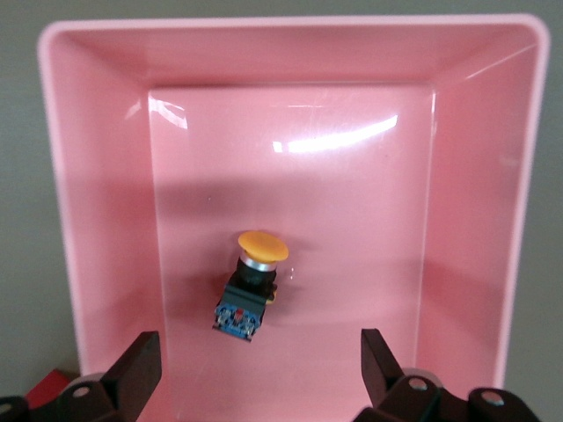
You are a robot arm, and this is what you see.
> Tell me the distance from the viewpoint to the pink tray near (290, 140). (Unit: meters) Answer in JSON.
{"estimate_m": 0.258}
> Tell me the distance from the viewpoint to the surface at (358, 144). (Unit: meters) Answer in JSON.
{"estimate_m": 0.257}
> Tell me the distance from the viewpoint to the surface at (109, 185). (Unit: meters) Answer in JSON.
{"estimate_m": 0.218}
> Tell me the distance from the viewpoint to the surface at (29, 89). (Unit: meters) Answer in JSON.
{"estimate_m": 0.261}
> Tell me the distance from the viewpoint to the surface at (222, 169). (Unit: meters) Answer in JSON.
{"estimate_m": 0.265}
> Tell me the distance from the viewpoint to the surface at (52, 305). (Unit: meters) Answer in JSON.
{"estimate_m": 0.296}
